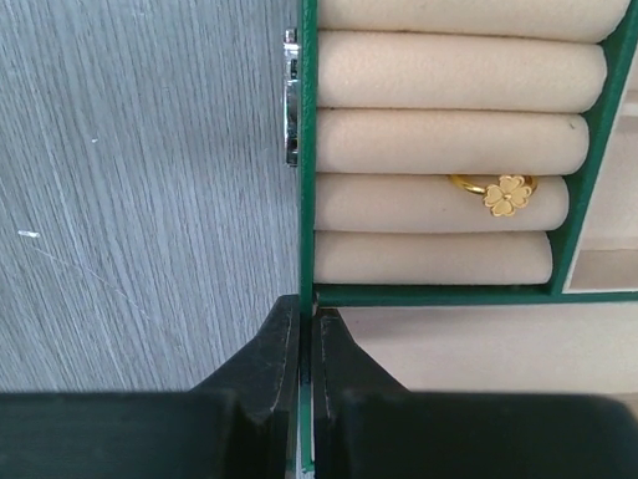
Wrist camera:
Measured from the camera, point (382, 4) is 4 in away.
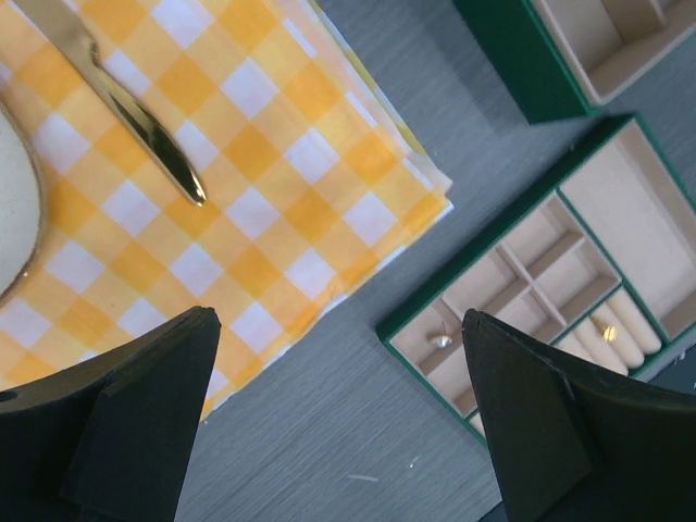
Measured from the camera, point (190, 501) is 12 in away.
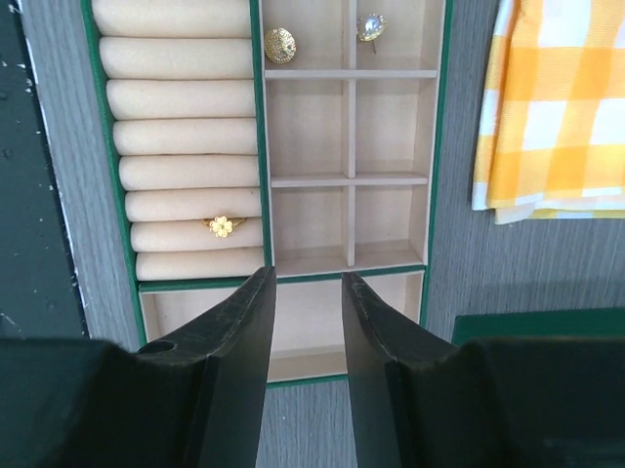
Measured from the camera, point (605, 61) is 8 in away.
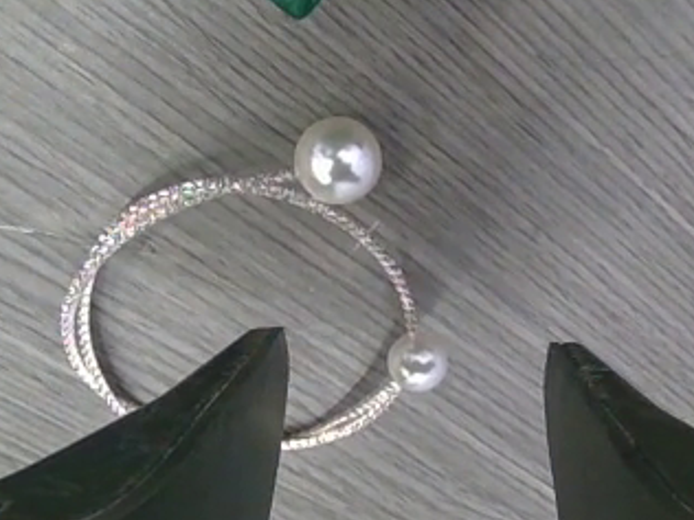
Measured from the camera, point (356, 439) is 8 in away.
